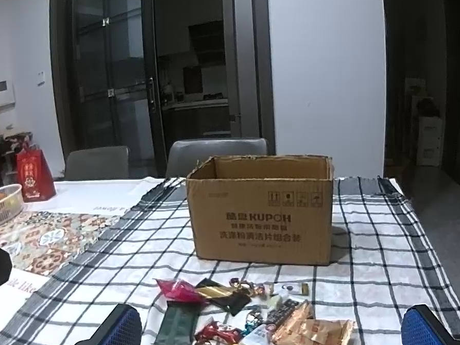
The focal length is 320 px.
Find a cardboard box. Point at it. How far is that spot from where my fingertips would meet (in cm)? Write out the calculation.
Where the fingertips would meet: at (274, 299), depth ≈ 12.9 cm
Cardboard box: at (254, 208), depth ≈ 48.9 cm
Forward = object depth - fingertip depth = 48.9 - 12.9 = 36.0 cm
Right of the fingertips ≈ -2.8 cm
Down from the fingertips ≈ -4.1 cm
Total distance = √(forward² + right² + down²) = √(36.0² + (-2.8)² + (-4.1)²) = 36.3 cm
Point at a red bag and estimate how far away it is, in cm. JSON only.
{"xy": [34, 171], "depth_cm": 88.8}
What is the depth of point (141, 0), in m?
1.526
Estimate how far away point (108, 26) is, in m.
1.631
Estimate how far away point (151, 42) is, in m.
1.637
